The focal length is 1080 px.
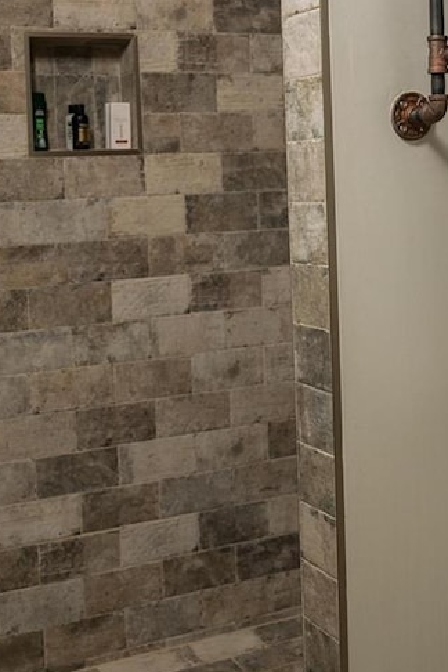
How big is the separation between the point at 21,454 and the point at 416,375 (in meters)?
1.44

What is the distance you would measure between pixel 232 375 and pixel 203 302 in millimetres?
246

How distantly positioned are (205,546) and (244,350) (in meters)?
0.60

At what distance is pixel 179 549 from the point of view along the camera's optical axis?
327 cm

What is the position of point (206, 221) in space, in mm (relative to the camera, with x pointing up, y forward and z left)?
(338, 3179, 51)

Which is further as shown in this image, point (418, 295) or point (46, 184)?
point (46, 184)

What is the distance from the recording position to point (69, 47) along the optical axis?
2.99 metres

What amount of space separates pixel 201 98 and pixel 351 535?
1.61 meters

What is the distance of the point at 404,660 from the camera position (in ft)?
6.55

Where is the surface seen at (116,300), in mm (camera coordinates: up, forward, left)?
(102, 3087, 304)

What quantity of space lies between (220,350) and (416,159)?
4.78 ft

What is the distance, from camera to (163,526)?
324 centimetres

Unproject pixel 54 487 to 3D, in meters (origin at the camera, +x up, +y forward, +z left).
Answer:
(-0.42, 3.08, 0.47)

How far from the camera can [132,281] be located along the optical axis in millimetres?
3102

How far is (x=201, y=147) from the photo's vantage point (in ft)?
10.3

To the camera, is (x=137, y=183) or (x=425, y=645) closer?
(x=425, y=645)

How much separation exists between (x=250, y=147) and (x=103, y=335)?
71cm

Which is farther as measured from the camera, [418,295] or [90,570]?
[90,570]

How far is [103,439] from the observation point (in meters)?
3.13

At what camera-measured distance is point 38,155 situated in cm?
292

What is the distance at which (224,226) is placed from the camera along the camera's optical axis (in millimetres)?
3205
